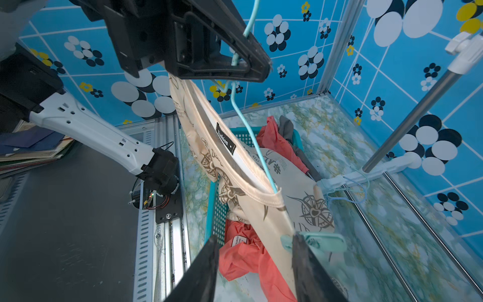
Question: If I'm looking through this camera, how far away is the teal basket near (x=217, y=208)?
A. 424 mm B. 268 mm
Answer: A

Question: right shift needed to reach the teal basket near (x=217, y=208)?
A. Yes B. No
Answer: B

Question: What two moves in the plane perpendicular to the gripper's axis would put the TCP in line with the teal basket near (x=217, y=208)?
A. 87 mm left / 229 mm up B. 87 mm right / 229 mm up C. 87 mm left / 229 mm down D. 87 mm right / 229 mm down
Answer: C

